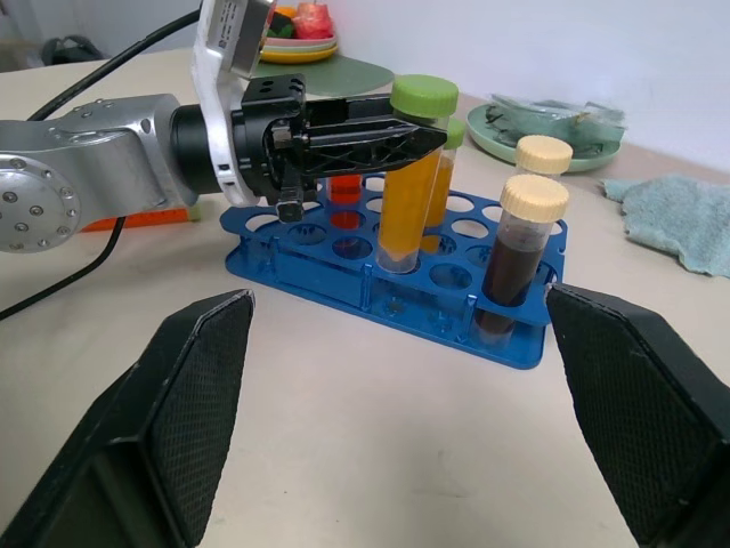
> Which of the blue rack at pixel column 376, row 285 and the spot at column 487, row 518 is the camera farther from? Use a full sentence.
Between the blue rack at pixel column 376, row 285 and the spot at column 487, row 518, the more distant from the lens is the blue rack at pixel column 376, row 285.
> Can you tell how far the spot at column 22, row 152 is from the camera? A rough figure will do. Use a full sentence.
The spot at column 22, row 152 is at a depth of 0.20 meters.
